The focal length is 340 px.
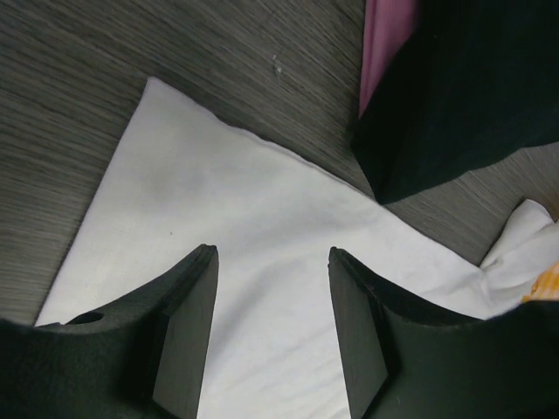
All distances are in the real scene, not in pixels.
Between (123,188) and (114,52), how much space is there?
58 millimetres

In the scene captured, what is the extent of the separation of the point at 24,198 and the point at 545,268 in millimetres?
501

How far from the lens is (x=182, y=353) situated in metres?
0.093

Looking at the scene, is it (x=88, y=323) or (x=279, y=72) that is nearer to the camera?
(x=88, y=323)

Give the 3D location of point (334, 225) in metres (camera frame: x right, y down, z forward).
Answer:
(0.037, 0.010, 0.234)

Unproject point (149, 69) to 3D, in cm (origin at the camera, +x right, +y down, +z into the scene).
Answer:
(-5.4, -5.9, 14.1)

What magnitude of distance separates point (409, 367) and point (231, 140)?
13.7 cm

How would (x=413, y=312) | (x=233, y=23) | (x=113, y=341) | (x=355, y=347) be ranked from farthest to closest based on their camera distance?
(x=233, y=23)
(x=355, y=347)
(x=413, y=312)
(x=113, y=341)

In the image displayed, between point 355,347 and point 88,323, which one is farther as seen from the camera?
point 355,347

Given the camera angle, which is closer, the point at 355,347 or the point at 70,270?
the point at 355,347

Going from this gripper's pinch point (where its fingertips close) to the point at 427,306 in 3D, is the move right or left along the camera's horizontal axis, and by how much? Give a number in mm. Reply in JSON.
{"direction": "right", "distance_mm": 39}

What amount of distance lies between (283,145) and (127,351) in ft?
0.479

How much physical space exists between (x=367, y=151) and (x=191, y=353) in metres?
0.141

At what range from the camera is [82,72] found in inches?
5.14

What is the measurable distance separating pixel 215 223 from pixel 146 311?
115 mm

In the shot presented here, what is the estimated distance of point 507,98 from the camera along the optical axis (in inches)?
6.53

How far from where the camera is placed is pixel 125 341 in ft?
0.191

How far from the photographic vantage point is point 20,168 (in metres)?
0.135

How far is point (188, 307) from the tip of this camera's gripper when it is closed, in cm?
5.7

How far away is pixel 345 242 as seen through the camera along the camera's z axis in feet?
0.814

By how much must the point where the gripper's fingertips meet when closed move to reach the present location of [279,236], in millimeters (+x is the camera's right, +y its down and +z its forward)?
(3, -3, 68)

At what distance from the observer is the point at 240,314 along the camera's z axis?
0.762ft

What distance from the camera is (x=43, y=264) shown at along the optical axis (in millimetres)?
156

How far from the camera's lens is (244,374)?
0.265 m

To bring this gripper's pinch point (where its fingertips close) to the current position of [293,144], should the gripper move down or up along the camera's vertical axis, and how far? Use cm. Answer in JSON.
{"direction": "up", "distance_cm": 5.6}

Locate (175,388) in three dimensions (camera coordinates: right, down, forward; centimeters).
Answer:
(-2.7, 4.5, 8.7)

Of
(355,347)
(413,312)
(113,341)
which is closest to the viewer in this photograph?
(113,341)
